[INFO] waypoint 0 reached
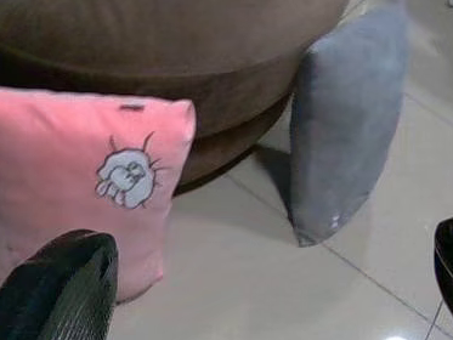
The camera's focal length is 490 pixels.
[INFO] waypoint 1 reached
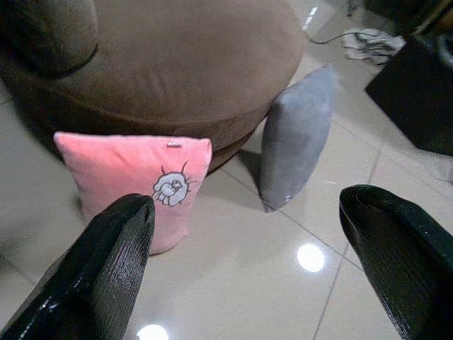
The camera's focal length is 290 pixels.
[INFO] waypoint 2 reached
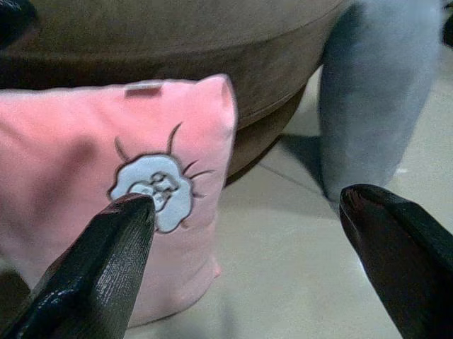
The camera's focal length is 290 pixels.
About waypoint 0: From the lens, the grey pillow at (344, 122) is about 76 cm away.
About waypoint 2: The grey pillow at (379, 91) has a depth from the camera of 41 cm.
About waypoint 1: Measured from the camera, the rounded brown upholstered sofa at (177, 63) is 58 cm away.
